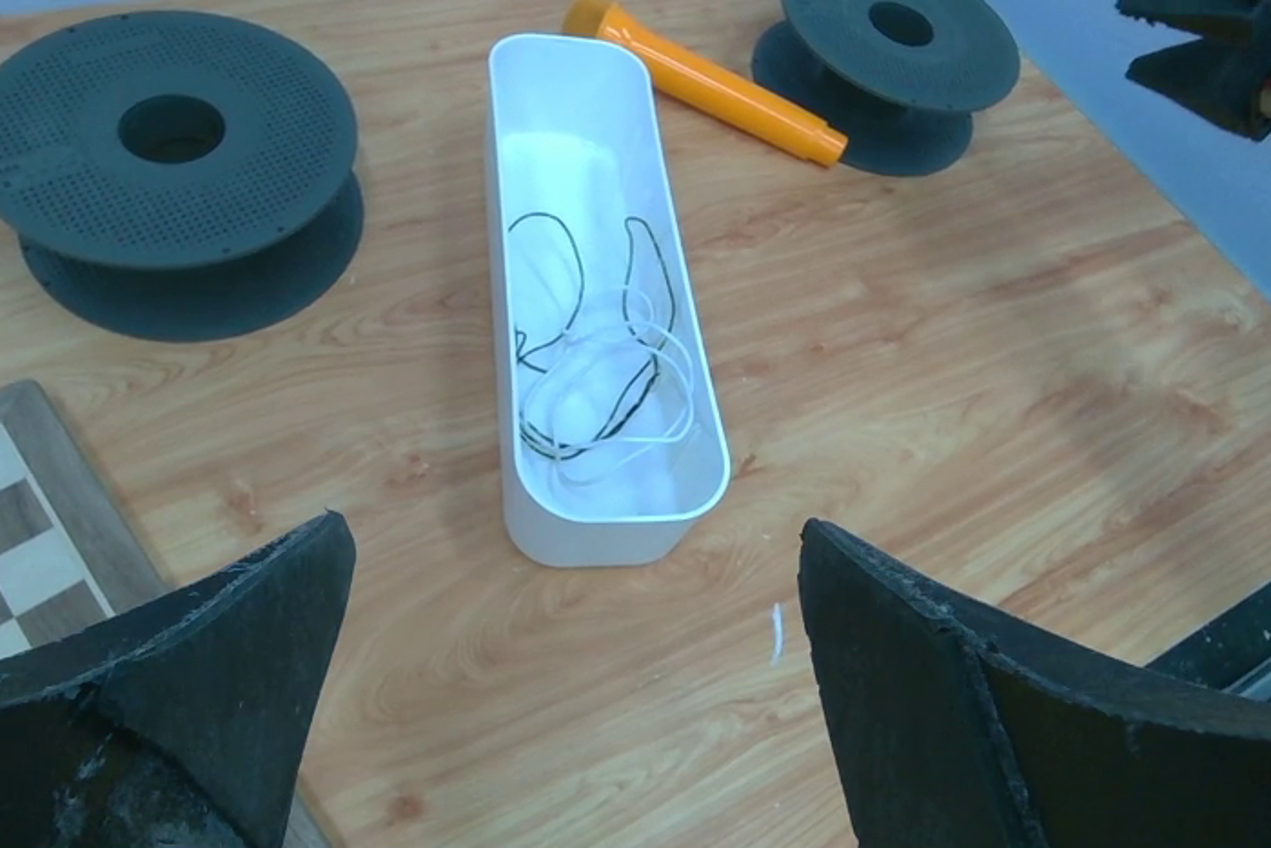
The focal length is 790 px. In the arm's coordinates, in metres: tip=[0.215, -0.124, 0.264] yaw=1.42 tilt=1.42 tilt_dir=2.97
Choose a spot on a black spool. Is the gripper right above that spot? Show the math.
Black spool: pixel (160, 131)
Where the gripper would land: (488, 751)
Offset right in the image: about -0.211 m
Offset up in the image: about 0.316 m
Image right, in the arm's axes = (cos(yaw), sin(yaw)) = (cos(1.42), sin(1.42)) = (0.150, 0.989)
Image up, in the arm's axes = (-sin(yaw), cos(yaw)) = (-0.989, 0.150)
Move = offset right * image right + offset up * image up = -0.211 * (0.150, 0.989) + 0.316 * (-0.989, 0.150) = (-0.344, -0.161) m
Goal = tip + move = (0.215, -0.124) + (-0.344, -0.161) = (-0.129, -0.285) m
Distance to move = sqrt((-0.344)^2 + (-0.161)^2) = 0.380 m
Lined up (within 0.02 m)? 0.380 >= 0.02, so no
